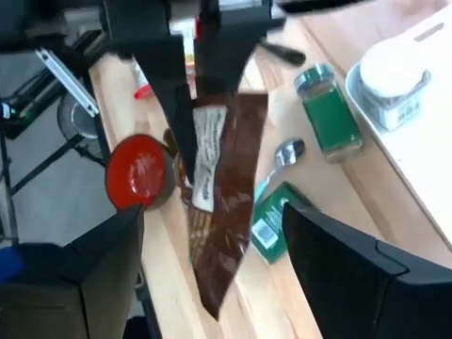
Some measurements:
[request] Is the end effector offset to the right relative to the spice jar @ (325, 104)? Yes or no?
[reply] No.
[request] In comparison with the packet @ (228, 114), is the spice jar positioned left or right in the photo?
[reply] right
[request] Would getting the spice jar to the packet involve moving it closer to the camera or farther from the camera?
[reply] closer
